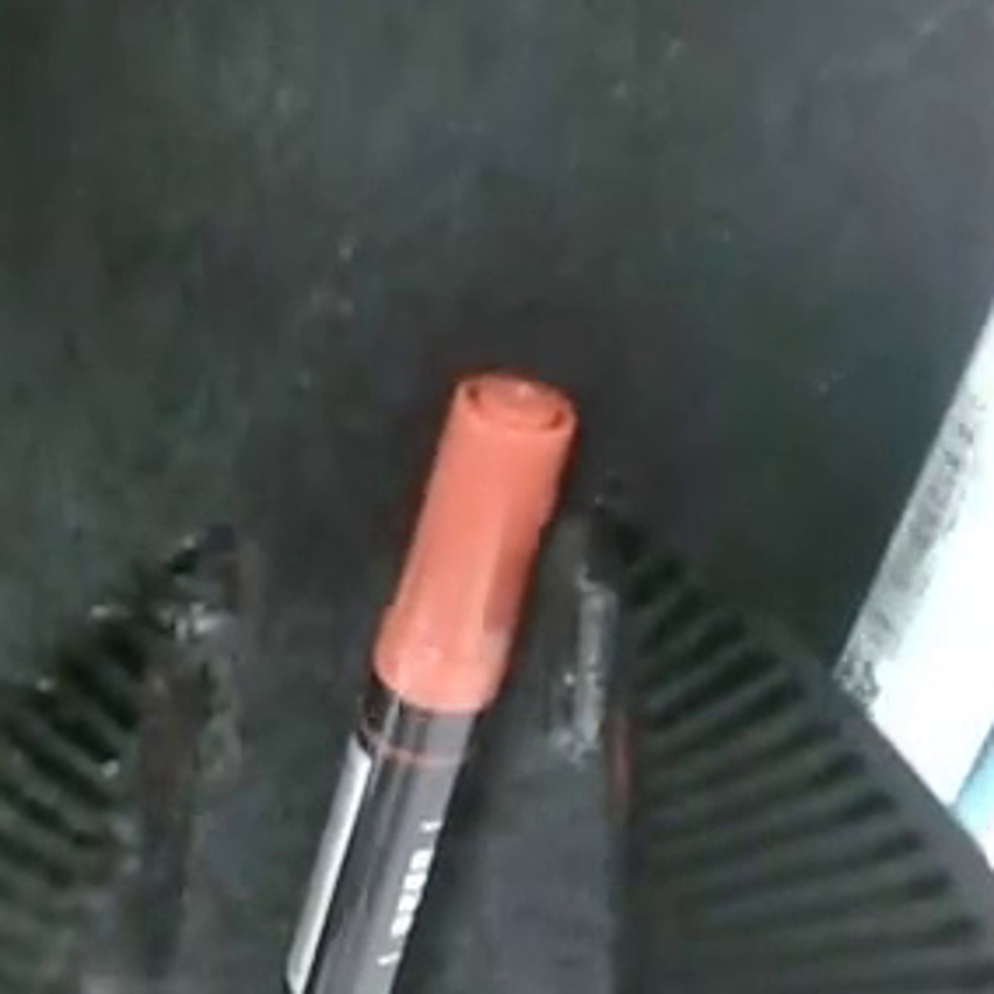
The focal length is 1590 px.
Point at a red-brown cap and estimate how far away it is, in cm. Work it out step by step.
Position in the image: (477, 505)
Edges: (424, 706), (526, 378)
Apparent span = √((526 - 424)² + (706 - 378)²) = 343 px
Real span ≈ 2.9 cm
Depth = focal length · real span / apparent span = 1590 · 2.9 / 343 = 13.4 cm
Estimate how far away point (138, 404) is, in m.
0.125
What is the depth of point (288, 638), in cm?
13.5
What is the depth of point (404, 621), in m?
0.130
